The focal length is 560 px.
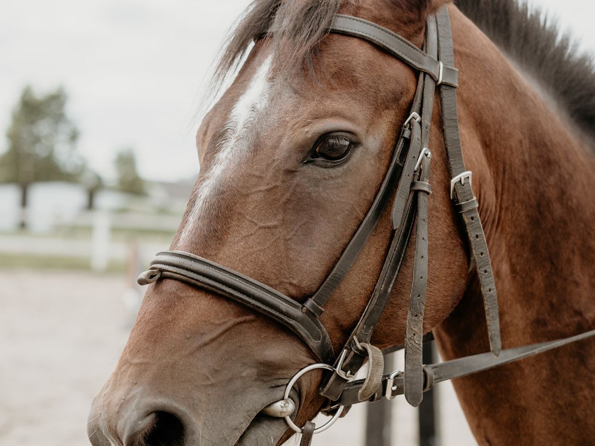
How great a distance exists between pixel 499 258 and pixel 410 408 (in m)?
5.77

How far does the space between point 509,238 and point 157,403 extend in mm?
1421

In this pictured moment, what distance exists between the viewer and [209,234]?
165cm

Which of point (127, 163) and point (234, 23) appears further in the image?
point (127, 163)

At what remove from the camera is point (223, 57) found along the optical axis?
206 centimetres

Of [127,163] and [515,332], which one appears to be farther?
[127,163]

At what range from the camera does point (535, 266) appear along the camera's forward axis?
2.14 meters

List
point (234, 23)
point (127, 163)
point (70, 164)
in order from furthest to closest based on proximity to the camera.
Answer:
point (127, 163) > point (70, 164) > point (234, 23)

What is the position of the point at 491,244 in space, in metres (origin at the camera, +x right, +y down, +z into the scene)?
(0.74, 0.08, 2.10)

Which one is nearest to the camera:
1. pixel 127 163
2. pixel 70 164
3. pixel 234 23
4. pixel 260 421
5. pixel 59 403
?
pixel 260 421

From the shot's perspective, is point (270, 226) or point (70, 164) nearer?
point (270, 226)

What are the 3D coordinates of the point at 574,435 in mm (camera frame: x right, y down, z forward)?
(1058, 812, 2118)

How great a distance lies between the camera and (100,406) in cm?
153

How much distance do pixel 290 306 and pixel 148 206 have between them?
54579 mm

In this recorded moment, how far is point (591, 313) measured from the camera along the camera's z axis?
2.17 m

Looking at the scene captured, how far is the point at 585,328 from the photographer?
217 centimetres

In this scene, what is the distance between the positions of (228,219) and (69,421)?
5.42 m

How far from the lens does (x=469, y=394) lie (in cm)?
226

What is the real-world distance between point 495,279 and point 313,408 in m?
0.86

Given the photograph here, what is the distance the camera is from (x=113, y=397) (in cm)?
151

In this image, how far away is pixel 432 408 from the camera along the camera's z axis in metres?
3.58

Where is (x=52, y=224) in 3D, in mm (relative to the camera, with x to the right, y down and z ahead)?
(-9242, 74, 21184)

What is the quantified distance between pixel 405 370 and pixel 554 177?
100cm
